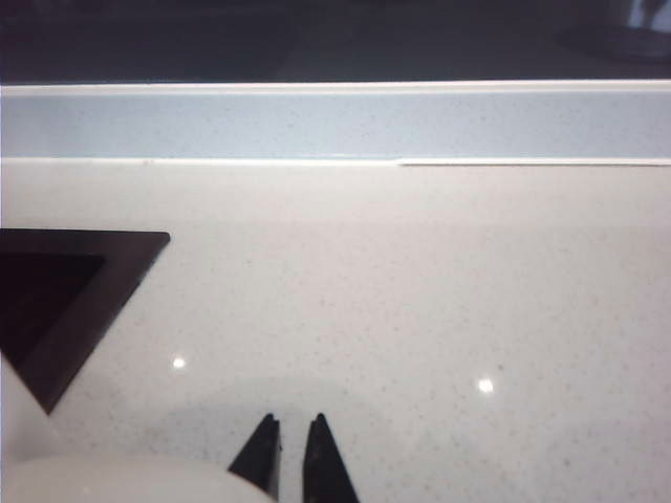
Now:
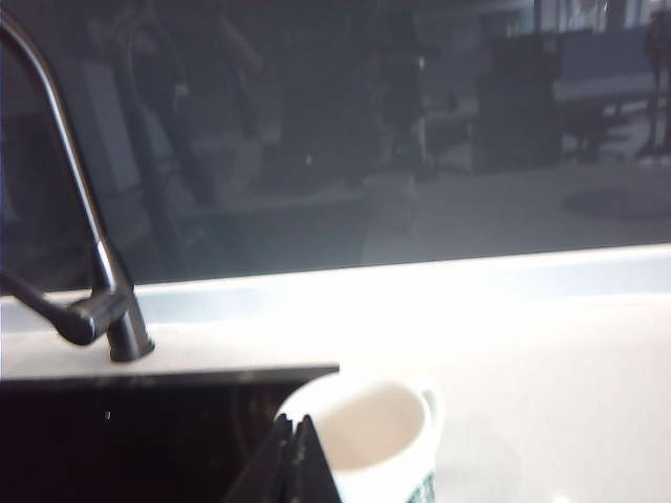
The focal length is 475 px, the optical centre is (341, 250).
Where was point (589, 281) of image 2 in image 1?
[590, 129]
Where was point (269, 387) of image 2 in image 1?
[35, 261]
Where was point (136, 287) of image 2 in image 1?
out of view
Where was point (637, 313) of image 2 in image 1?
[654, 185]
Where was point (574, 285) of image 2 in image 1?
[565, 135]
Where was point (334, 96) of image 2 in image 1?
out of view
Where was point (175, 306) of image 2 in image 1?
out of view
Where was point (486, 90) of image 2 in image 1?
out of view
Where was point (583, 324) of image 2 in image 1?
[570, 195]
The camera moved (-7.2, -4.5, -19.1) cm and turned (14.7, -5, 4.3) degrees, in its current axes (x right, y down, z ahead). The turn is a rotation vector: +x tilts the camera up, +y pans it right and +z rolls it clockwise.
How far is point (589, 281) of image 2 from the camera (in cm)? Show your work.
Same point in image 1: (590, 129)
Lens distortion: small
Without the rotation = (590, 129) rotated by (-14.7, 5, -4.3) degrees = (629, 231)
Shift in y = 231 − 281 = -50 px
Pixels from centre = 231 − 250 = -19 px
Depth = (focal length × move down − pixels from centre × move ahead) ÷ shift = (475 × (-4.5) − (-19) × (-19.1)) ÷ (-50) = (-2137.5 − 362.9) ÷ (-50) = -2500.4 ÷ (-50) = 50.0 cm
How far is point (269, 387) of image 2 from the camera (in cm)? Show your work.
Same point in image 1: (35, 261)
Lens distortion: small
Without the rotation = (35, 261) rotated by (-14.7, 5, -4.3) degrees = (85, 404)
Shift in x = 85 − 269 = -184 px
Pixels from centre = 85 − 341 = -256 px
Depth = (focal length × move right − pixels from centre × move ahead) ÷ shift = (475 × (-7.2) − (-256) × (-19.1)) ÷ (-184) = (-3420 − 4889.6) ÷ (-184) = -8309.6 ÷ (-184) = 45.2 cm
